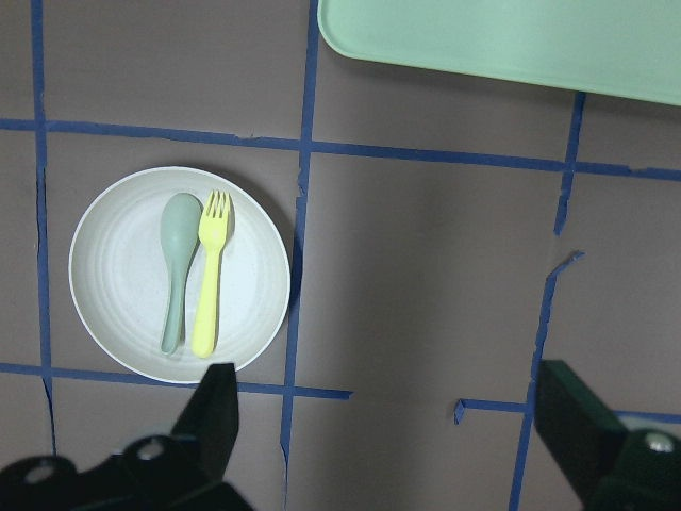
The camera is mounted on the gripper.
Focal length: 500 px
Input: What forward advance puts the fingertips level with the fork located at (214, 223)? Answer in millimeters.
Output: Something like 288 millimeters.
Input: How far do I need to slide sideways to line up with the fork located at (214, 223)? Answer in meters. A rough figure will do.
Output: Estimate: 0.14 meters left.
